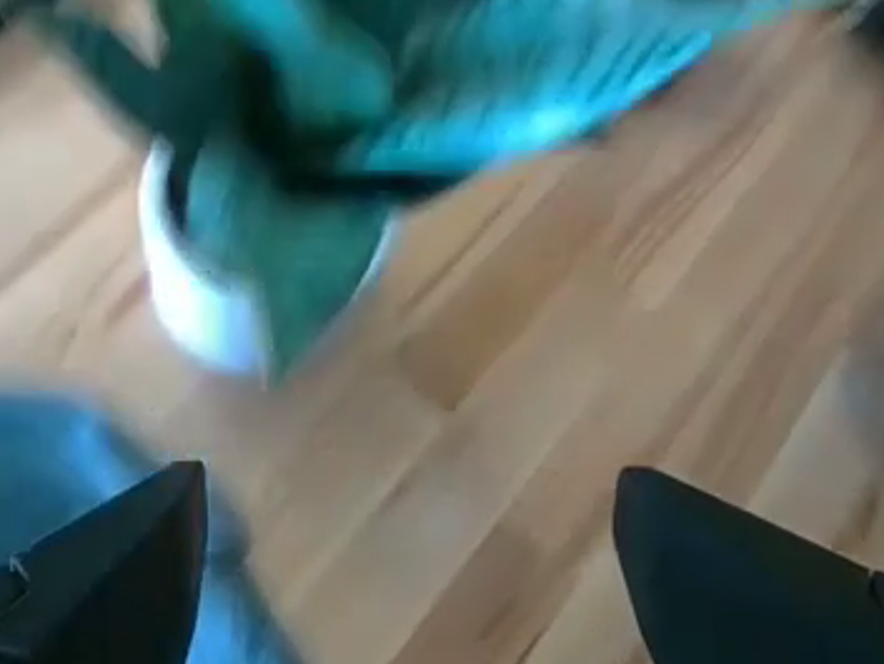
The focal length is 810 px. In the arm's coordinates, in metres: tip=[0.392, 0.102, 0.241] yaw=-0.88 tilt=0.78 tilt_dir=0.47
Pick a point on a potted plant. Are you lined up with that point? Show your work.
Potted plant: at (369, 71)
Going straight down, the gripper lands at: (260, 643)
Gap right in the picture: about 0.000 m
Gap up in the picture: about 0.110 m
Picture right, in the arm's axes = (cos(yaw), sin(yaw)) = (cos(-0.88), sin(-0.88)) = (0.637, -0.771)
Picture up, in the arm's axes = (-sin(yaw), cos(yaw)) = (0.771, 0.637)
Move = gap right * picture right + gap up * picture up = 0.000 * (0.637, -0.771) + 0.110 * (0.771, 0.637) = (0.085, 0.070) m
New position = tip + move = (0.392, 0.102) + (0.085, 0.070) = (0.477, 0.172) m
Length of the move = sqrt(0.085^2 + 0.070^2) = 0.110 m
Lined up (within 0.02 m)? 0.110 >= 0.02, so no
